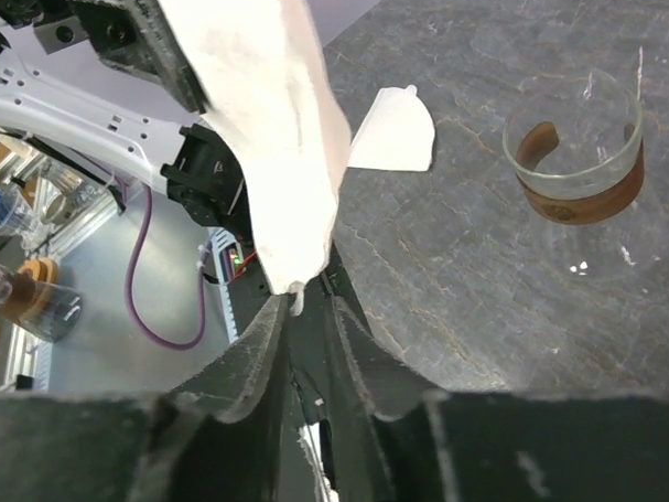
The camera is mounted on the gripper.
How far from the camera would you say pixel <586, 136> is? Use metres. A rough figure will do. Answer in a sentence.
Along the camera's viewing axis, pixel <586, 136> is 0.31 metres out.
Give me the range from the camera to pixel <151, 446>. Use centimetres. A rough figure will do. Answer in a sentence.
Pixel <151, 446> has a depth from the camera of 3 centimetres.
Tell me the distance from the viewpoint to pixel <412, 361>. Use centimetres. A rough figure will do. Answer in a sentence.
From the lens, pixel <412, 361> is about 41 centimetres away.
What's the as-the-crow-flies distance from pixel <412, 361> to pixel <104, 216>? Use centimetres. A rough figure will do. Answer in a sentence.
A string stretched from pixel <412, 361> to pixel <104, 216> would measure 66 centimetres.
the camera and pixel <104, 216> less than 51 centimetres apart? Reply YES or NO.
NO.
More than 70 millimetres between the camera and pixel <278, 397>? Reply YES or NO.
YES.
